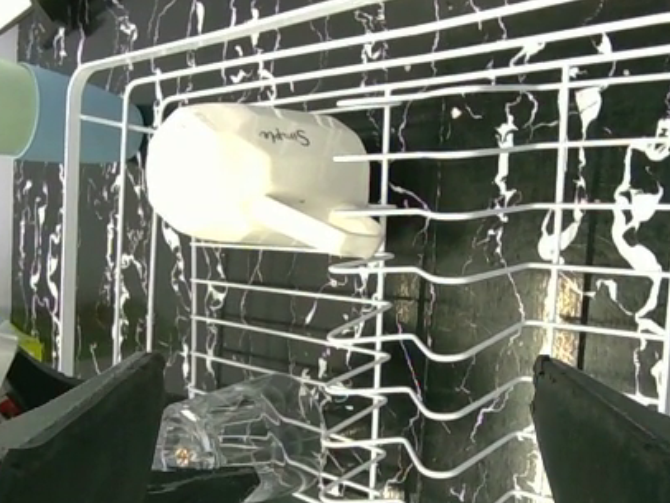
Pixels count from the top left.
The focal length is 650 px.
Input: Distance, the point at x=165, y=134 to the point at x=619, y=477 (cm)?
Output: 29.1
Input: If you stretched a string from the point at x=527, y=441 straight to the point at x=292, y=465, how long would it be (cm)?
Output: 15.1
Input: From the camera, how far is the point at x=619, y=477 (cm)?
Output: 9.7
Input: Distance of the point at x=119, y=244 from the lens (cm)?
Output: 56.4
